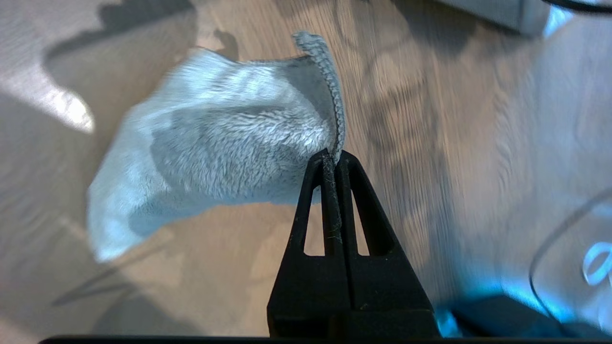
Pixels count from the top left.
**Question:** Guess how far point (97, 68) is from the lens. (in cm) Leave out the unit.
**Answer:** 25.2

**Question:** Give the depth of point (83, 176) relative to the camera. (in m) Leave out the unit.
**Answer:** 0.273

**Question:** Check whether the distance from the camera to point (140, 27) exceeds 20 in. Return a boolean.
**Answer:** false

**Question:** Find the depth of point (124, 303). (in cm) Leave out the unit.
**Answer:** 33.0

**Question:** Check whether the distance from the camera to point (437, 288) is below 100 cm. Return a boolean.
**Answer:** true

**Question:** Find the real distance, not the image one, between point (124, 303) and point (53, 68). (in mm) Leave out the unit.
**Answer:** 237

